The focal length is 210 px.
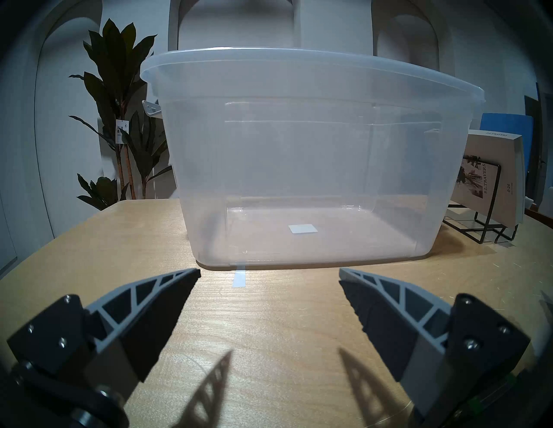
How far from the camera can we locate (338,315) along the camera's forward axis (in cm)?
18.9

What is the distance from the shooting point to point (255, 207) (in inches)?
9.04

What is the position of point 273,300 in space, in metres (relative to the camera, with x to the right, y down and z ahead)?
(0.002, 0.090, 0.210)

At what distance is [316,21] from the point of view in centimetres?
111.1

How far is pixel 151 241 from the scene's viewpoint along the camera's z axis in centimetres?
32.9

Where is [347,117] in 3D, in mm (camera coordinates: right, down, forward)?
(74, -93, 197)

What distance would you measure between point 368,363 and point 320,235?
0.141 metres

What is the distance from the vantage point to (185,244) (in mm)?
322

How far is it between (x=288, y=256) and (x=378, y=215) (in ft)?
0.394

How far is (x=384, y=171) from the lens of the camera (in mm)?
225

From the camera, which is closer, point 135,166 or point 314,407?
point 314,407

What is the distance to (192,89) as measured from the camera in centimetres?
17.4

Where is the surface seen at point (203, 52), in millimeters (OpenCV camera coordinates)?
(-57, -132, 155)

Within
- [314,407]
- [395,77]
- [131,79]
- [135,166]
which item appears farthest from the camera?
[135,166]

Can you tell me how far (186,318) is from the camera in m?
0.186

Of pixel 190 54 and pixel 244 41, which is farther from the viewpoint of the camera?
pixel 244 41

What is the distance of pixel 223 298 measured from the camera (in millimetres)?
212

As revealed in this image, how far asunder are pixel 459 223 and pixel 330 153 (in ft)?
1.299

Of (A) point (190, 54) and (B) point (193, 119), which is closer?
(A) point (190, 54)

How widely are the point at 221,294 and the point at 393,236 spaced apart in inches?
8.79

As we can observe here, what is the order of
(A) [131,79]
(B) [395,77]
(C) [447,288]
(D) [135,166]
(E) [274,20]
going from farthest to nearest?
(E) [274,20]
(D) [135,166]
(A) [131,79]
(C) [447,288]
(B) [395,77]

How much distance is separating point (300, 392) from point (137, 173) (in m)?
1.356
